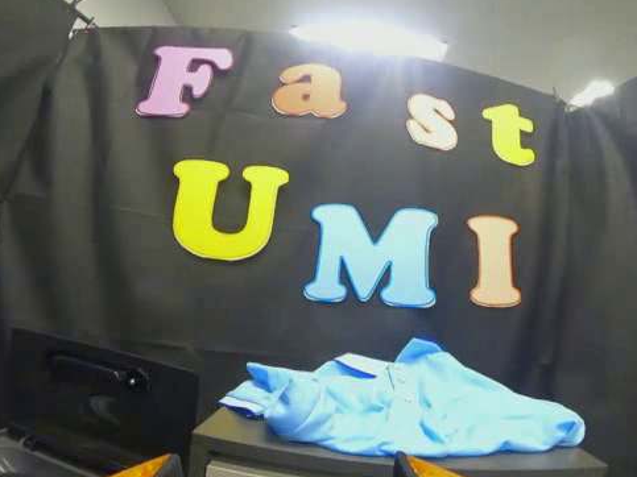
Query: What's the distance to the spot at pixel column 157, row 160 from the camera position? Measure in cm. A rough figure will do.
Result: ~119cm
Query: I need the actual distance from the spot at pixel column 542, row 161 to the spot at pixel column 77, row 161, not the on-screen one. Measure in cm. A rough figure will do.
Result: ~146cm
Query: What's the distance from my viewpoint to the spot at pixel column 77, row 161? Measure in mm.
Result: ~1089mm
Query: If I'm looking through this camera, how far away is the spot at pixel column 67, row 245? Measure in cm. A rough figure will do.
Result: ~103cm
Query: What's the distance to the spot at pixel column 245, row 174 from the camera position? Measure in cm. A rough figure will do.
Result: ~123cm
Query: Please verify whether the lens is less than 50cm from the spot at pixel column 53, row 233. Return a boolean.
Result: false
